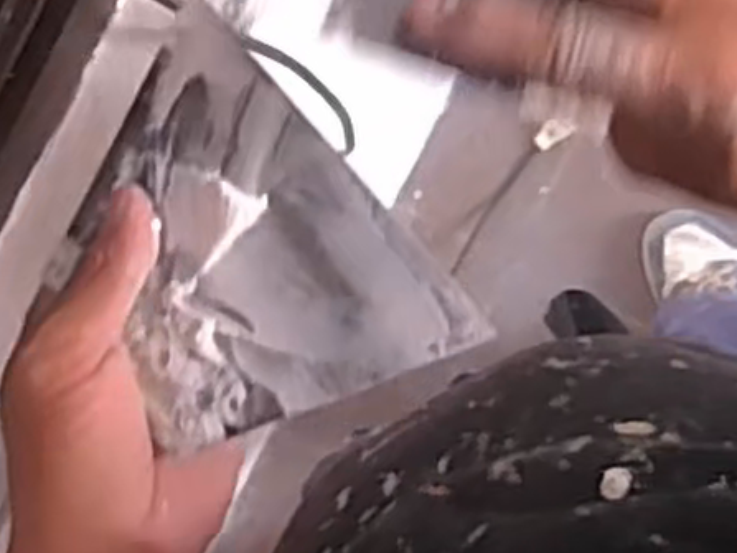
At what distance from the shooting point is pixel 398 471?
0.389 metres

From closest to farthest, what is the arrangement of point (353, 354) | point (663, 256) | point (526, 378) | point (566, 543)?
1. point (566, 543)
2. point (353, 354)
3. point (526, 378)
4. point (663, 256)

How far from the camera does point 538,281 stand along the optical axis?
149.0 centimetres

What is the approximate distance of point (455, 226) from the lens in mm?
1482

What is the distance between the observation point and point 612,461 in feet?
1.168

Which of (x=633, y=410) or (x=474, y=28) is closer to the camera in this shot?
(x=474, y=28)

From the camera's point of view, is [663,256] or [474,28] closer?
[474,28]

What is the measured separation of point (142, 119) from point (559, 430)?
0.544ft

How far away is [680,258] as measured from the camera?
1385mm

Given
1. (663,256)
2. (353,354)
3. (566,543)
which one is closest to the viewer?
(566,543)

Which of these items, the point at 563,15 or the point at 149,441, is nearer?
the point at 563,15

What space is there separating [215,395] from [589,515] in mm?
121

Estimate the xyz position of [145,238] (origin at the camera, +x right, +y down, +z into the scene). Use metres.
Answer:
(-0.069, -0.012, 0.373)

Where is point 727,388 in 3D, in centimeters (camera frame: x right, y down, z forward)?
(11.7, 3.7, 40.6)

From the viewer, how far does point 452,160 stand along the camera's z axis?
1468mm

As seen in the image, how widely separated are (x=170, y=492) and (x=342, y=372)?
0.221 ft

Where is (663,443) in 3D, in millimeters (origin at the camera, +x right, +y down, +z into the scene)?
(87, 49, 366)

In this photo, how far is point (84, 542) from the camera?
359 mm

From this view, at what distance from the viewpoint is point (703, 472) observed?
352mm

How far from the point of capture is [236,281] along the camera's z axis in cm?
38.1

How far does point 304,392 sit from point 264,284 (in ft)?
0.118

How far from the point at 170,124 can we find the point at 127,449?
4.15 inches

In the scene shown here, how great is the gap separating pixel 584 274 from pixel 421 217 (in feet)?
0.684
